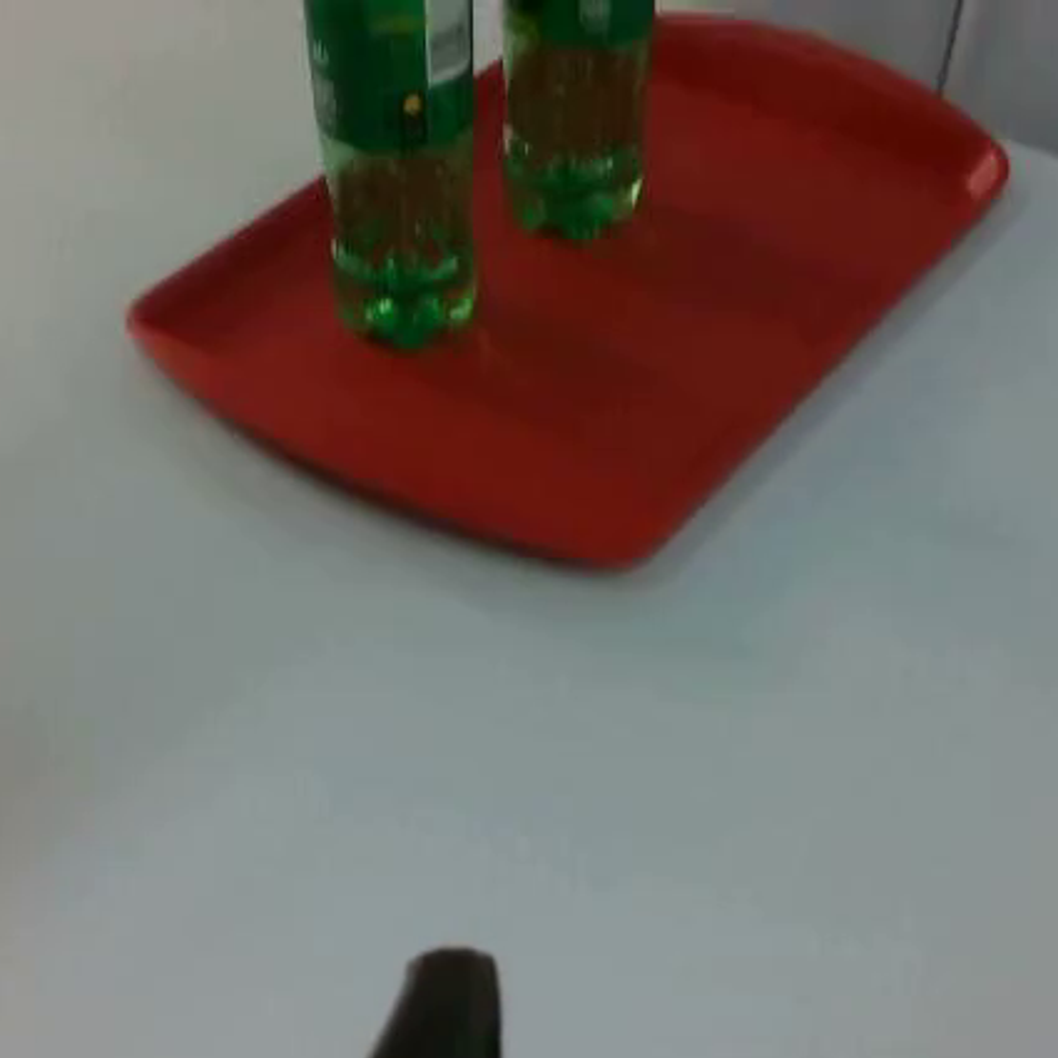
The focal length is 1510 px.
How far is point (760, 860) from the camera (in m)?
0.464
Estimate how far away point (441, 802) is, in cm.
48.1
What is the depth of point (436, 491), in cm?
57.1
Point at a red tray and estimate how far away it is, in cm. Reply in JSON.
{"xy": [626, 367], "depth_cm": 63.0}
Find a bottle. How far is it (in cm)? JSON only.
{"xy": [392, 60], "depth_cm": 54.5}
